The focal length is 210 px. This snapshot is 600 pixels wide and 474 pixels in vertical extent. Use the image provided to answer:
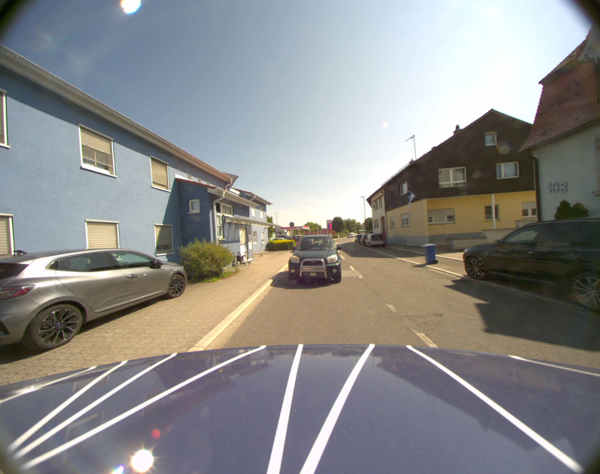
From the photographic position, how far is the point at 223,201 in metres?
11.1

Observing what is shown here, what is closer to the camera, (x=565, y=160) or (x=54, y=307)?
(x=54, y=307)

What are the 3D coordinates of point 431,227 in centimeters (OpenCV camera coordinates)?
(1189, -109, 1919)

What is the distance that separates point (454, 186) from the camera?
1816cm

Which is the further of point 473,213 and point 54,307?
point 473,213

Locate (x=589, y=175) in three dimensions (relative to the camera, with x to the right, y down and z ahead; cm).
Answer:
(961, -213, 704)

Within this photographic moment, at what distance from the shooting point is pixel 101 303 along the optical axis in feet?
12.2

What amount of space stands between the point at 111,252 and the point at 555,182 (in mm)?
16090

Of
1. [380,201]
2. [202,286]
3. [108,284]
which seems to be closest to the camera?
[108,284]

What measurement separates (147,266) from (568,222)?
1293 centimetres

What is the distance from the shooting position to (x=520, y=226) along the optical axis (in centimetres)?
1359

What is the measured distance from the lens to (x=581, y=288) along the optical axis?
12.5 feet

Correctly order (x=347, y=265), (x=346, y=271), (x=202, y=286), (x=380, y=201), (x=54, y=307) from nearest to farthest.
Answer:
1. (x=54, y=307)
2. (x=202, y=286)
3. (x=346, y=271)
4. (x=347, y=265)
5. (x=380, y=201)

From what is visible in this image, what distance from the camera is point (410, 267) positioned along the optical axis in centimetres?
1039

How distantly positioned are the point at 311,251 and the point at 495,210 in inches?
786

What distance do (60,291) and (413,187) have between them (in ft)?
72.7

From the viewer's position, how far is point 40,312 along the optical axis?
9.55 ft

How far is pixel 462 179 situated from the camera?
1766cm

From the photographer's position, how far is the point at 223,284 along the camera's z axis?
7812 mm

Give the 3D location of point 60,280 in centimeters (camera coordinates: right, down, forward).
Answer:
(-380, 65, 333)

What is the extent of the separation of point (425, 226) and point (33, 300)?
20.7 metres

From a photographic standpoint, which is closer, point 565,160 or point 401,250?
point 565,160

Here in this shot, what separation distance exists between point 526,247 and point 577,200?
4.80 metres
